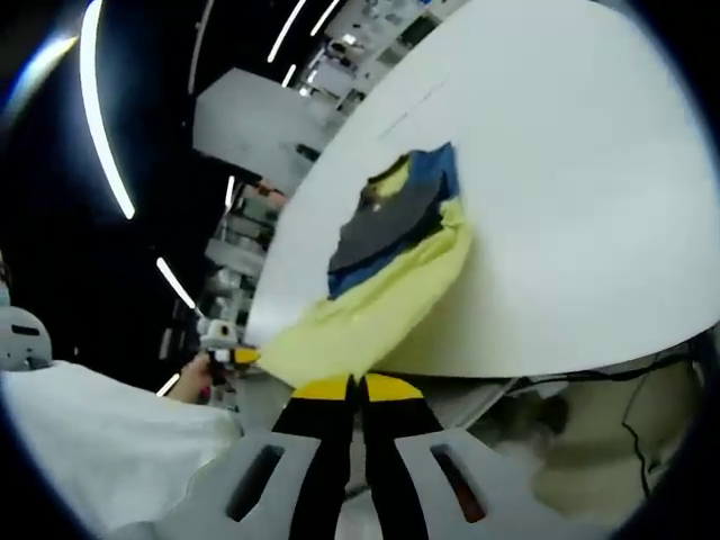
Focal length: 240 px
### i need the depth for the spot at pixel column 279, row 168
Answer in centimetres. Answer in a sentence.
The camera is separated from the spot at pixel column 279, row 168 by 313.5 cm.

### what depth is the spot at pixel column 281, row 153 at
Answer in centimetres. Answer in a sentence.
From the lens, the spot at pixel column 281, row 153 is about 290.2 cm away.

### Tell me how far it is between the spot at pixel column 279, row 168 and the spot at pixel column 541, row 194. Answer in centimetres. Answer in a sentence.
The actual distance between the spot at pixel column 279, row 168 and the spot at pixel column 541, row 194 is close to 353.5 cm.

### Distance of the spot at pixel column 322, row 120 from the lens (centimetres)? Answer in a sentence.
The depth of the spot at pixel column 322, row 120 is 246.3 cm.

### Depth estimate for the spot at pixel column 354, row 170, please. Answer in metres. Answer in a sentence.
The spot at pixel column 354, row 170 lies at roughly 0.690 m from the camera.

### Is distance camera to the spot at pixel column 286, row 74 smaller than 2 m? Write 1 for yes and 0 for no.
0

